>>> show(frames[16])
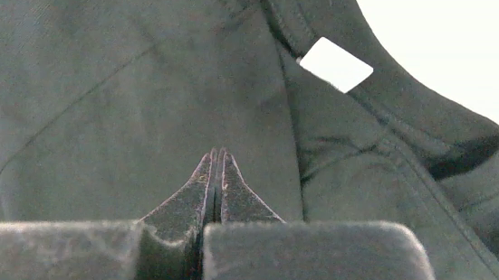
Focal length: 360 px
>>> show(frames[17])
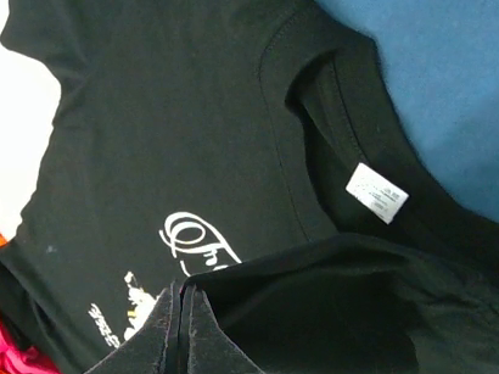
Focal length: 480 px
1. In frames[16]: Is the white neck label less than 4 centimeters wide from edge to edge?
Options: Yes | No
Yes
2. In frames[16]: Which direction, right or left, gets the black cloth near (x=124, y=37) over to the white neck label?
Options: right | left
right
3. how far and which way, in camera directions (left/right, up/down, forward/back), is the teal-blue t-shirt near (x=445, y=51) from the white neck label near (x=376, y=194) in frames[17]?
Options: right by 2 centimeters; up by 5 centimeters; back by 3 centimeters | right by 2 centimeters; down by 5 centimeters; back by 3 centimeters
right by 2 centimeters; up by 5 centimeters; back by 3 centimeters
